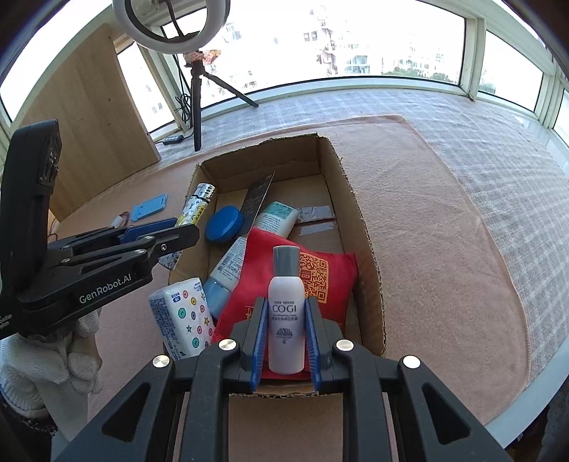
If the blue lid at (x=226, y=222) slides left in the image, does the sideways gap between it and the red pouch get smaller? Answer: No
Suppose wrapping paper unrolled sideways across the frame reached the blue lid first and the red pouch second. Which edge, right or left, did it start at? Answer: Left
